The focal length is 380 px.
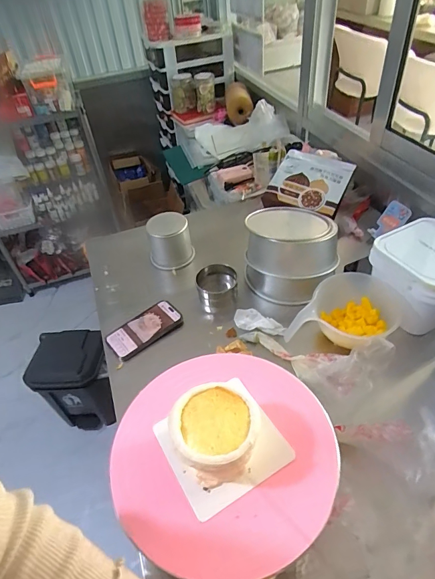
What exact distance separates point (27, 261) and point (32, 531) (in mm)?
1684

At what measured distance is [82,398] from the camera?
127.7 cm

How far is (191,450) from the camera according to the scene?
0.431 meters

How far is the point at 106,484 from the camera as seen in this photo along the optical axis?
129.9 cm

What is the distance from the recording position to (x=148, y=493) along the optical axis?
1.556 ft

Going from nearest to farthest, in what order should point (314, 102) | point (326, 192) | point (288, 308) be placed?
point (288, 308)
point (326, 192)
point (314, 102)

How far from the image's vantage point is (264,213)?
0.883 meters

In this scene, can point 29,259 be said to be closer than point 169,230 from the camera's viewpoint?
No

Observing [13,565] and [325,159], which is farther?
[325,159]

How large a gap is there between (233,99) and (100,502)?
5.312 feet

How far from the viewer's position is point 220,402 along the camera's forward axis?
0.471 metres

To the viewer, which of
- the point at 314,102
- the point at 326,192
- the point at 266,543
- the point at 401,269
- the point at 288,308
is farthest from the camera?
the point at 314,102

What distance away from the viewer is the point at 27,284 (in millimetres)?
1889

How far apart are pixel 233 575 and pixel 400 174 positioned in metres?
1.104

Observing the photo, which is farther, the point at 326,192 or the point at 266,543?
the point at 326,192

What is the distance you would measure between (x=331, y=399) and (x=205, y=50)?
156.7 cm

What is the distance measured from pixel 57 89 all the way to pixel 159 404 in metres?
1.372

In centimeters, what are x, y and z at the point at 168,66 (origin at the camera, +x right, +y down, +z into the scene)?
(-19.6, -89.0, 152.8)

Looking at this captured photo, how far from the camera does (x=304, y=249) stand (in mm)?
788

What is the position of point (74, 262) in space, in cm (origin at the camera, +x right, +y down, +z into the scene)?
(-69.6, -13.2, 186.8)

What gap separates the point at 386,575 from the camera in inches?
19.33

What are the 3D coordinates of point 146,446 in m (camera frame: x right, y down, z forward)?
(-0.096, 0.211, 0.515)

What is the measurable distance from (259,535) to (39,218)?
1.655m
